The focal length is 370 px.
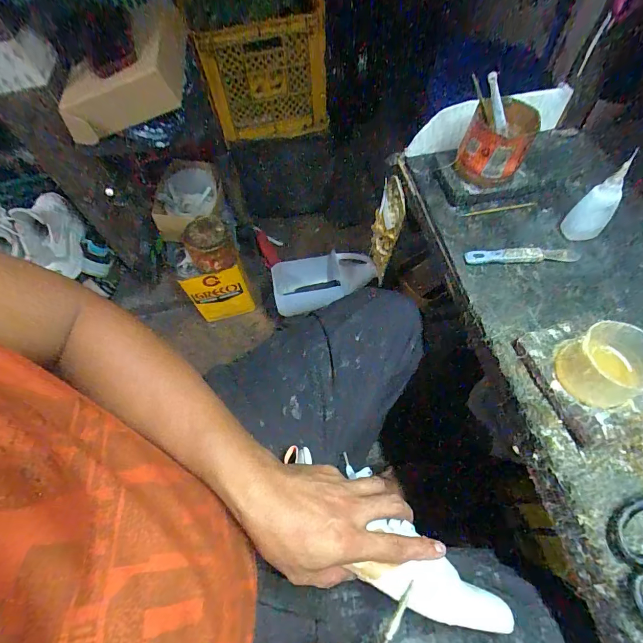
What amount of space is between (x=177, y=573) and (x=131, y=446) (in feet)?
0.304

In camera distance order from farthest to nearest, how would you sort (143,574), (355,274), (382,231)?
(355,274) > (382,231) > (143,574)

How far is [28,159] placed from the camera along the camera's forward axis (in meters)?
0.771

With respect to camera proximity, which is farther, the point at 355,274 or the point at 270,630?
the point at 355,274

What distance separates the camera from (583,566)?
1.025 ft

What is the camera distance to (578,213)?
430 mm

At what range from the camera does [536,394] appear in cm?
36.3

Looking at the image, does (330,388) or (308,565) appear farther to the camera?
(330,388)

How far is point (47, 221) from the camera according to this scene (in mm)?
920

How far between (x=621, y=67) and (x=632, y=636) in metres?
0.600

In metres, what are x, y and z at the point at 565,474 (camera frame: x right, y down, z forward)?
(0.218, 0.137, 0.328)

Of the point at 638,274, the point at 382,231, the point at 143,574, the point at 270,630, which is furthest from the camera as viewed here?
the point at 382,231

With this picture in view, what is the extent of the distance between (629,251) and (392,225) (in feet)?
1.012

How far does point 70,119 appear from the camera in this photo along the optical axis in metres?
0.736

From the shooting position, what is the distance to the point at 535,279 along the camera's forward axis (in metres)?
0.428

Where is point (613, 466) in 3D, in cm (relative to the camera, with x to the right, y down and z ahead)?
(25.8, 12.8, 32.5)

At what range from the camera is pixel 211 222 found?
2.807 feet

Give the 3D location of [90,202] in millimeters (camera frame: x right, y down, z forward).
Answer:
(-542, -280, 865)

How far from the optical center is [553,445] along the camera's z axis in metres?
0.340

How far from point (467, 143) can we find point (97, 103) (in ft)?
2.320

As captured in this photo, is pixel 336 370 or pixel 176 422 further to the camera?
pixel 336 370

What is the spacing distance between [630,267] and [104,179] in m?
0.958

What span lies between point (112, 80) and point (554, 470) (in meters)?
0.908
